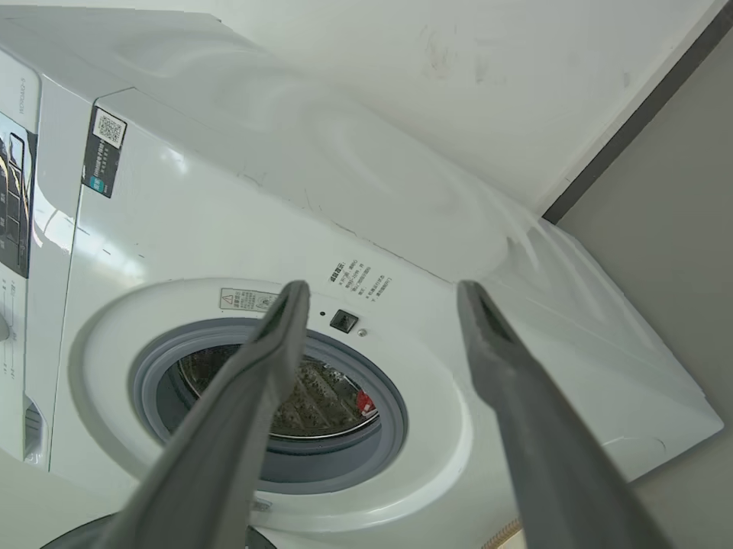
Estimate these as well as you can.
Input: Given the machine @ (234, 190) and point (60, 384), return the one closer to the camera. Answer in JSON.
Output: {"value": "machine @ (234, 190)"}
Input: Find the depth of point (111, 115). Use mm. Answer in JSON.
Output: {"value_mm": 266}
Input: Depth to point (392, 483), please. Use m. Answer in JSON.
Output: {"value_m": 0.551}
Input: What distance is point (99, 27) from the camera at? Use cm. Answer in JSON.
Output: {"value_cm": 35.2}
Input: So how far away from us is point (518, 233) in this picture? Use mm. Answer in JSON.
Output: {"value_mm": 602}
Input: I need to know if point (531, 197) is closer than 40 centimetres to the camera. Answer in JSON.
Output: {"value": false}
